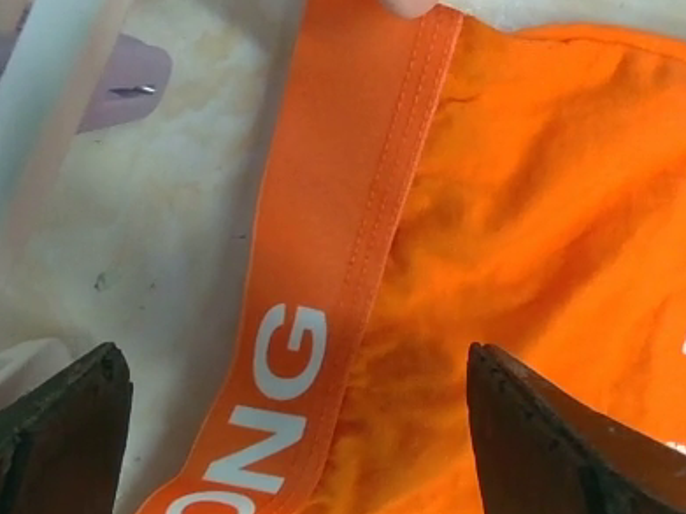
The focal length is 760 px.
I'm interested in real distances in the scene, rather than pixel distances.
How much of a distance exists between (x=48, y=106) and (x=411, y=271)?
103mm

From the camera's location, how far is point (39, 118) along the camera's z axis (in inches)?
3.19

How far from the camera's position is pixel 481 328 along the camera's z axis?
17.6 centimetres

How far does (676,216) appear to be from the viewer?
0.177m

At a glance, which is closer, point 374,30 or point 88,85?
point 88,85

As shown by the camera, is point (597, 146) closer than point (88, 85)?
No

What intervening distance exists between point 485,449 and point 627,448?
0.043 m

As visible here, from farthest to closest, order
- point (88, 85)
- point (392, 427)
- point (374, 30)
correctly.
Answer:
point (392, 427) → point (374, 30) → point (88, 85)

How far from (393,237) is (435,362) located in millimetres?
32

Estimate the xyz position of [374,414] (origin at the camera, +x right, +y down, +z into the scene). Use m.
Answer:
(0.007, 0.036, 0.175)

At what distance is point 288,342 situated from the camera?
0.546 ft

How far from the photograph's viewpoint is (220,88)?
16.0cm

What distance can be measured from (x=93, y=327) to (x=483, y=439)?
3.38 inches

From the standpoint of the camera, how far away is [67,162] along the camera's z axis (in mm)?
157

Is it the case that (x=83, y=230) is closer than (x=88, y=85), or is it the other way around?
(x=88, y=85)

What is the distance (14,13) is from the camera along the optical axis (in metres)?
0.081

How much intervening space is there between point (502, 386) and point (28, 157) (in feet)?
0.268

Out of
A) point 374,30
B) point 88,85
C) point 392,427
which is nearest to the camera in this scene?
point 88,85

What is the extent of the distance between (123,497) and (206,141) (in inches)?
3.29

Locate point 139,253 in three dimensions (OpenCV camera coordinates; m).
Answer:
(-0.044, -0.001, 0.162)

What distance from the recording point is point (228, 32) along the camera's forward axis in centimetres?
15.8

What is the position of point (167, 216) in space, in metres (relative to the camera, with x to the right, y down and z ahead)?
(-0.038, -0.009, 0.162)

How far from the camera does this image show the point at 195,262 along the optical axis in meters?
0.165
